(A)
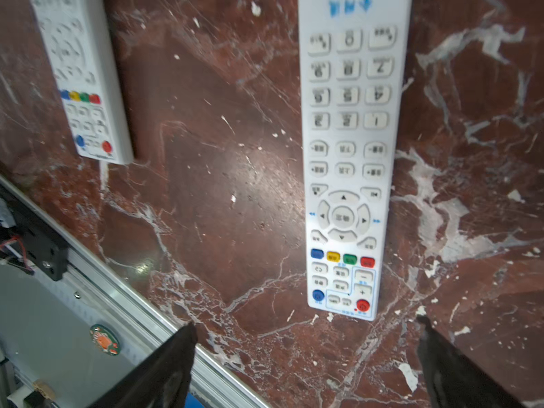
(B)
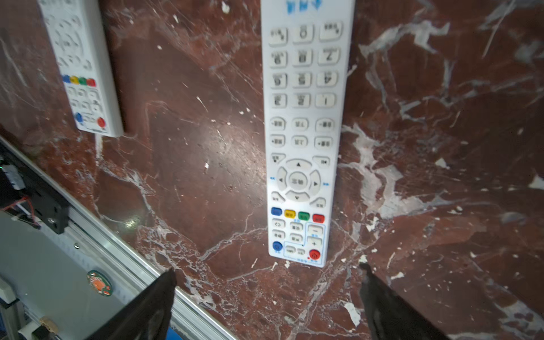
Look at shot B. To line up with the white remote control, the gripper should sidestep left.
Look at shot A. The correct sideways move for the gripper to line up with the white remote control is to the left.
